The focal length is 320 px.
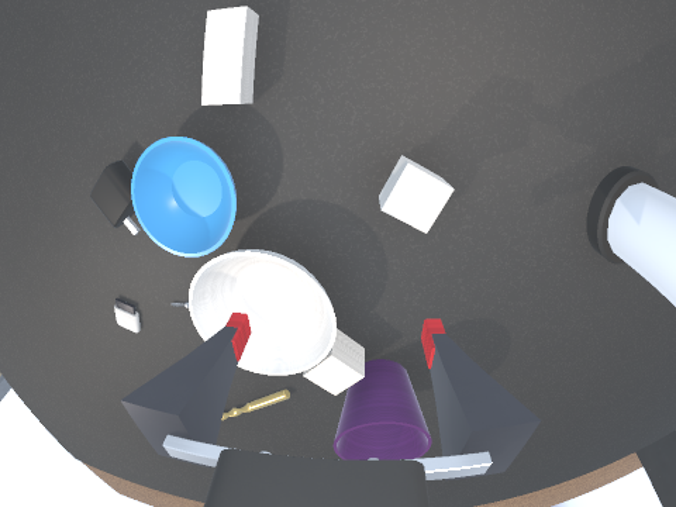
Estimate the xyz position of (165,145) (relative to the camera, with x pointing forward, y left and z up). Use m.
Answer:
(0.195, 0.122, 0.075)

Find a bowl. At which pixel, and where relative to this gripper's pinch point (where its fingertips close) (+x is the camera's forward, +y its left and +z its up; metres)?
(271, 307), offset (0.105, 0.057, -0.007)

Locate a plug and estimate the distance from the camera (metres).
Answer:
[116, 196], 0.212 metres

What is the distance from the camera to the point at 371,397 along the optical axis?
0.25 m

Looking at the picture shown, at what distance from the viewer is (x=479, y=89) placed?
7.31 inches

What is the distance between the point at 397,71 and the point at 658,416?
2.702ft

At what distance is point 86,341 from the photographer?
0.33 m

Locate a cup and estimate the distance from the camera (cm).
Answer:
(382,406), 23.4 cm

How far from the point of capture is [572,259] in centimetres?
23.6

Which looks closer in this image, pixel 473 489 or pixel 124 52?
pixel 124 52

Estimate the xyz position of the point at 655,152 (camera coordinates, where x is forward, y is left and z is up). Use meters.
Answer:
(0.180, -0.291, 0.095)

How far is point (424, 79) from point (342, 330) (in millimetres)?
215

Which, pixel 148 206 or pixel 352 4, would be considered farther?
pixel 148 206

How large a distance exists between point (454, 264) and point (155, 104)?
0.27 meters

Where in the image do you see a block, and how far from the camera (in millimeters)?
(230, 57), 165 millimeters

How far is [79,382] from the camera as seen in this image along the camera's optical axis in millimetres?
389

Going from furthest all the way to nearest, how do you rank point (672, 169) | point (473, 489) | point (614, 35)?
point (473, 489), point (672, 169), point (614, 35)

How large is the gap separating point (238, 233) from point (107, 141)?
5.87 inches

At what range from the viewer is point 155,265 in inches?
10.54

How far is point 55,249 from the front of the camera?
0.27 m

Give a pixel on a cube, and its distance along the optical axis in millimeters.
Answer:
(414, 195), 190 millimeters

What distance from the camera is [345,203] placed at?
0.757ft
